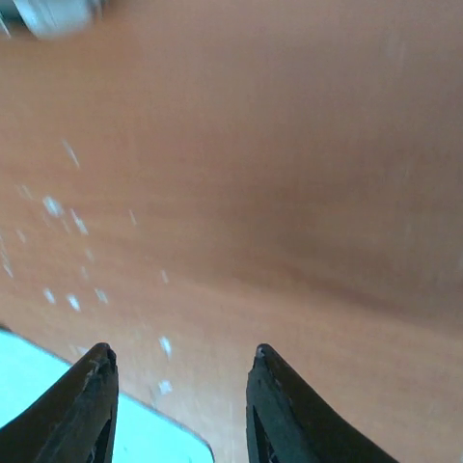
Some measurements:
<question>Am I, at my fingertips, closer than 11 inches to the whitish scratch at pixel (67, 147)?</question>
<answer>Yep</answer>
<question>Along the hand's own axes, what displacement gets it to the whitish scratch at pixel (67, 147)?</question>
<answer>Left 2.1 inches; up 1.1 inches; forward 3.9 inches</answer>
